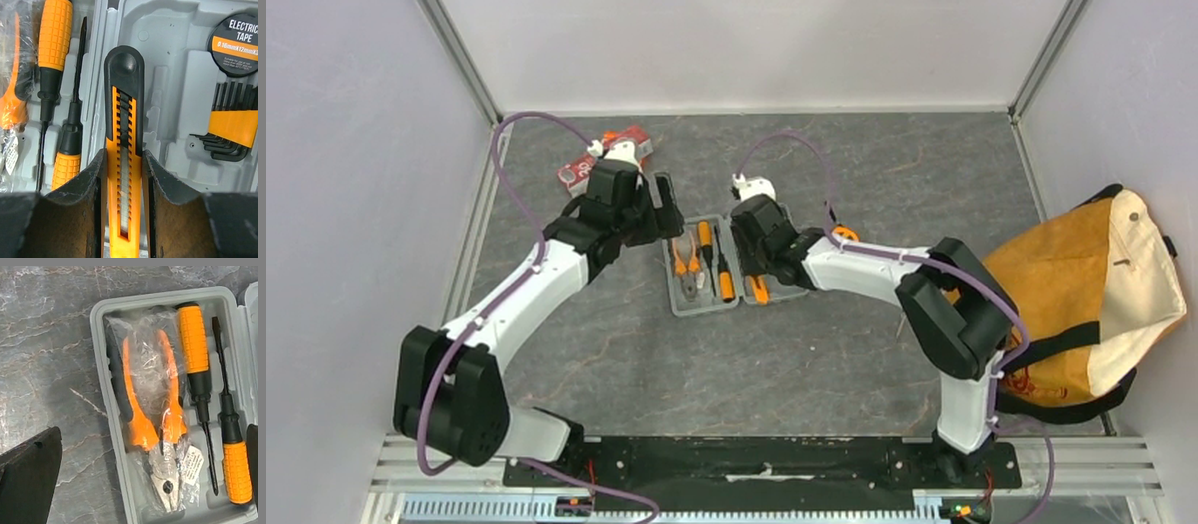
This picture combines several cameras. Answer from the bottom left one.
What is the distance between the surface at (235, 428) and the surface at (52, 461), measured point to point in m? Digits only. 0.186
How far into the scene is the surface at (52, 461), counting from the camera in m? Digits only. 0.141
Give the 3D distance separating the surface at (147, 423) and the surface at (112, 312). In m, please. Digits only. 0.088
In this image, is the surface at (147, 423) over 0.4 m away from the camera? nope
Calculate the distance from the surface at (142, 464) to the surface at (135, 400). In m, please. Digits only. 0.050
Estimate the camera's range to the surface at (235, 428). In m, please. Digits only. 0.282
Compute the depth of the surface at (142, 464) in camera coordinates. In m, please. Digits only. 0.265
